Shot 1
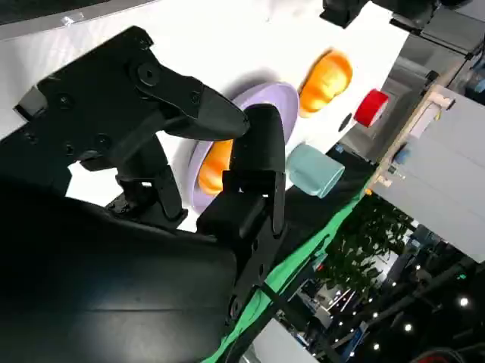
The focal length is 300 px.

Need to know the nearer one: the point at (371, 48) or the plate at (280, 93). The plate at (280, 93).
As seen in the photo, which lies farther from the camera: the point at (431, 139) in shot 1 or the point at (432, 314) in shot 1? The point at (432, 314) in shot 1.
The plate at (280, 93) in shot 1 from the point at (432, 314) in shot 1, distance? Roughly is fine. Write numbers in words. Four hundred ninety-four centimetres.
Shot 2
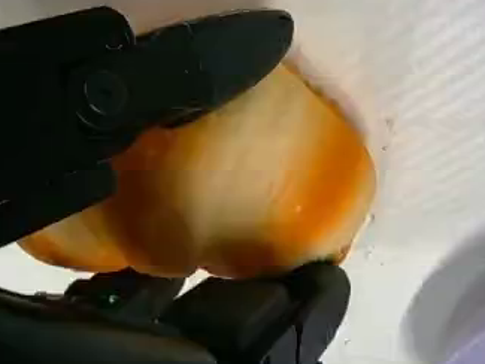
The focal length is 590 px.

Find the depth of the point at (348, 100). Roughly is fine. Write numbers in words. Sixteen centimetres.
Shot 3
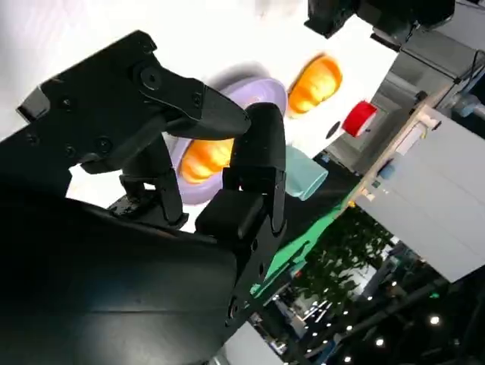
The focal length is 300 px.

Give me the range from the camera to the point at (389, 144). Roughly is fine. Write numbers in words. One hundred ninety centimetres.
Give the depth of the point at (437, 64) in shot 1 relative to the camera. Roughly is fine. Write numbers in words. One hundred ninety-seven centimetres.
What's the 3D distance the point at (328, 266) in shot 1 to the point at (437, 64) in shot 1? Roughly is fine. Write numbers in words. Three hundred six centimetres.
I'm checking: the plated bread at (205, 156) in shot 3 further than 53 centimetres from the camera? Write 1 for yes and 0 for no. 0
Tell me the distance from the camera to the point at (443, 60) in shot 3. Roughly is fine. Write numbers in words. Two hundred four centimetres.
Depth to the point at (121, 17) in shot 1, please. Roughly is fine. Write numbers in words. Eighteen centimetres.
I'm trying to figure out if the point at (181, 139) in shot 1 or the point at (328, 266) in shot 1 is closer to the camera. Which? The point at (181, 139) in shot 1.
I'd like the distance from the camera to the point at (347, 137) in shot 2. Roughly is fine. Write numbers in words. Fifteen centimetres.
